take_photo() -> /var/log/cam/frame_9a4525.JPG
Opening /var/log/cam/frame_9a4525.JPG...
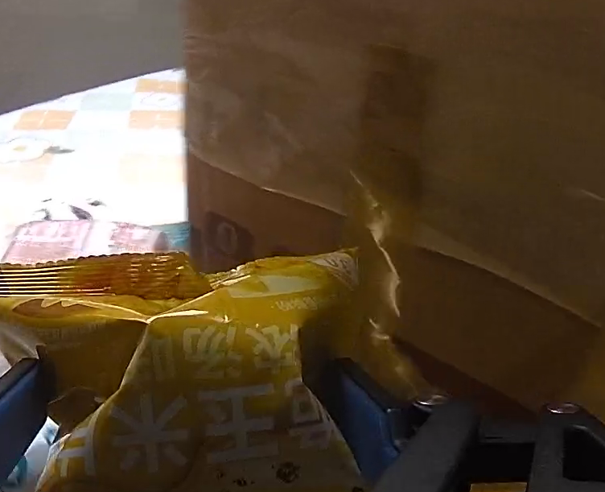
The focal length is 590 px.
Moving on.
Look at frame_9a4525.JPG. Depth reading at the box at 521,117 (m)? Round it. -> Around 0.18 m.
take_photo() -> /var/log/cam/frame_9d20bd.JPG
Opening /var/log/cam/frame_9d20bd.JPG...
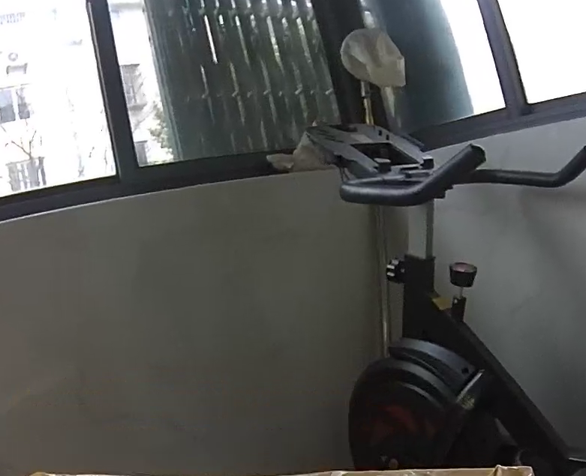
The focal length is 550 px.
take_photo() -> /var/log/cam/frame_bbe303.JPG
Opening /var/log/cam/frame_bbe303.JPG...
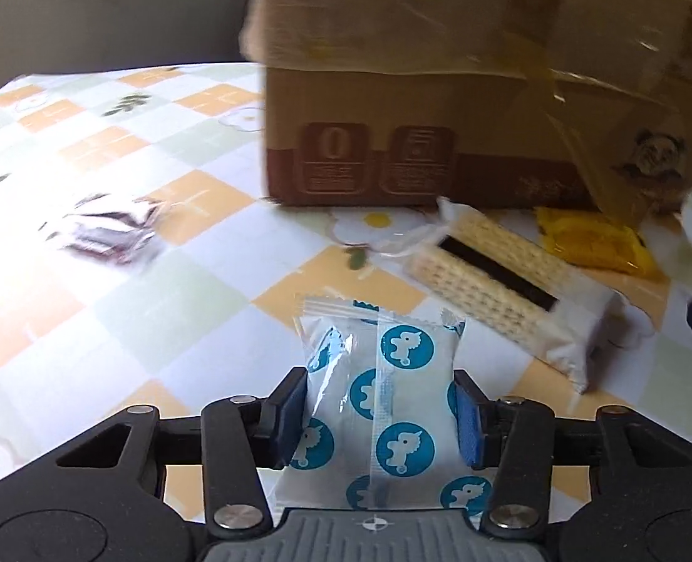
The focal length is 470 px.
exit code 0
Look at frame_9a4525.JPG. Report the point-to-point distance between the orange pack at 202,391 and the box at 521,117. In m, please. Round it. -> Somewhere around 0.13 m.
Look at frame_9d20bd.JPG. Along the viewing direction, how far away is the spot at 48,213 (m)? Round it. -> That's 1.10 m.
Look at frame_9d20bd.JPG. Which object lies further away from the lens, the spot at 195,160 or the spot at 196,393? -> I'd go with the spot at 195,160.
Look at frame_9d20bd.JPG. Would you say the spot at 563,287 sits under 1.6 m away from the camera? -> Yes
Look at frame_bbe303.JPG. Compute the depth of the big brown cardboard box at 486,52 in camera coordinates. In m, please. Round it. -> Somewhere near 0.19 m.
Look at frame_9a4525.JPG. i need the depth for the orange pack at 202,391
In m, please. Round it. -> Estimated at 0.10 m.
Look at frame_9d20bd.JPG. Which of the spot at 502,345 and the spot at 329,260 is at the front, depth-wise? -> The spot at 502,345 is closer to the camera.
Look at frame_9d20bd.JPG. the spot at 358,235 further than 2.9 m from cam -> No
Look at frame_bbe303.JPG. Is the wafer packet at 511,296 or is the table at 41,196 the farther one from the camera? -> That would be the table.
